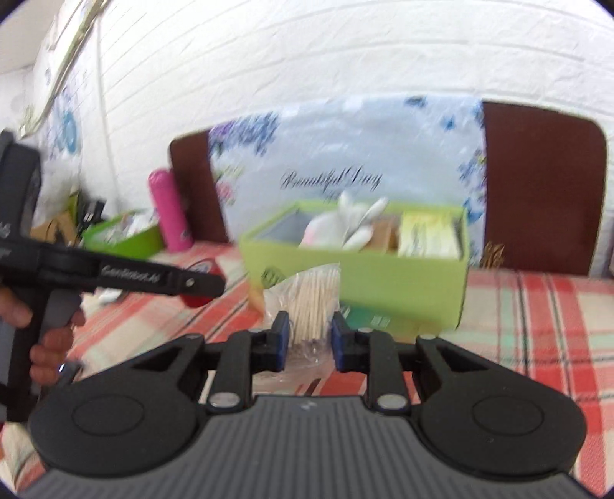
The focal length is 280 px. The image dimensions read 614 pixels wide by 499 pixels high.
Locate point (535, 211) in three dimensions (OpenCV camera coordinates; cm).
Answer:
(31.8, -5.1, 30.4)

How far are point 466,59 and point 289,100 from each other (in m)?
0.291

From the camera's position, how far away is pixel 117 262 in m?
0.119

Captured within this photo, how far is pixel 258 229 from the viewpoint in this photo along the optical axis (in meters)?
0.395

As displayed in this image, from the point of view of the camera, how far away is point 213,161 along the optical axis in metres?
0.525

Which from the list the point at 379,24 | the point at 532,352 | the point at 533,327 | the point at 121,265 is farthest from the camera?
the point at 379,24

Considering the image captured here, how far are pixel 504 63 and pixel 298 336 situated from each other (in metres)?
0.424

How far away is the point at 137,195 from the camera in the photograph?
75.7cm

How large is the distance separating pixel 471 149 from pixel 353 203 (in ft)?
0.650

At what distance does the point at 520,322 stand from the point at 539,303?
49mm

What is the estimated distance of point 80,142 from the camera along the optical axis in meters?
0.855

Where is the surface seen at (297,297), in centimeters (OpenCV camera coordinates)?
(-0.5, 2.4, 14.1)

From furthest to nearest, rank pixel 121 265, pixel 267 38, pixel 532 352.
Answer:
pixel 267 38, pixel 532 352, pixel 121 265

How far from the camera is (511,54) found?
24.7cm

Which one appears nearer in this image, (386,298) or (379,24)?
(386,298)

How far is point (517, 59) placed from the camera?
0.245 metres

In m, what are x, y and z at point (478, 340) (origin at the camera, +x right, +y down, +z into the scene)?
(0.180, 0.097, 0.251)

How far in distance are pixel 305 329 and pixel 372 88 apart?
0.378 metres

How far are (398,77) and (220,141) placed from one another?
341mm

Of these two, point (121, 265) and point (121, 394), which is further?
point (121, 265)

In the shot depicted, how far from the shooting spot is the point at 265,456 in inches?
1.59

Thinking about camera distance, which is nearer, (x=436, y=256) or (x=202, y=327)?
(x=436, y=256)

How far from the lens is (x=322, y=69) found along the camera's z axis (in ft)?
1.267
